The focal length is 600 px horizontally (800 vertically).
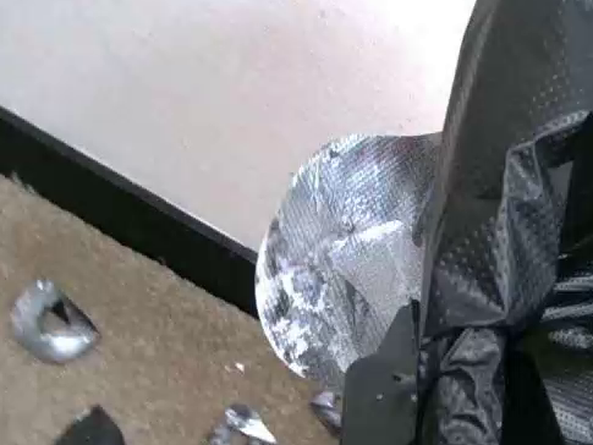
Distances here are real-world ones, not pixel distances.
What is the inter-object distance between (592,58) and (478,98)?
0.93 inches

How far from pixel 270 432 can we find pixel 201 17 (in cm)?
26.3

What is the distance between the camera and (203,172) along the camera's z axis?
1.710ft

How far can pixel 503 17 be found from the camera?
121mm

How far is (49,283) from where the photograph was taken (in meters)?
0.539

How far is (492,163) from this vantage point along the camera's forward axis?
11.5cm

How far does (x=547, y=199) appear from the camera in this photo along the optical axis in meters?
0.115

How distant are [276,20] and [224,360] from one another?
0.770 ft

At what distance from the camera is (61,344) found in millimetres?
513

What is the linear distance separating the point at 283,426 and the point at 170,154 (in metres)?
0.201

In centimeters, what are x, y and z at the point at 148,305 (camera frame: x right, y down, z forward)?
(-13.0, 5.8, 56.2)

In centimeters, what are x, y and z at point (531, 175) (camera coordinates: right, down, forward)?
(4.7, -0.7, 11.3)

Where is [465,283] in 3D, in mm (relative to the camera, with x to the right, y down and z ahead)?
(34, 9, 113)

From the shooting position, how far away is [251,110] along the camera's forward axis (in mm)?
488

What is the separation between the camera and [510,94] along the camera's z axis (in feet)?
0.383

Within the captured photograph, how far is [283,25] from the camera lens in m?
0.454
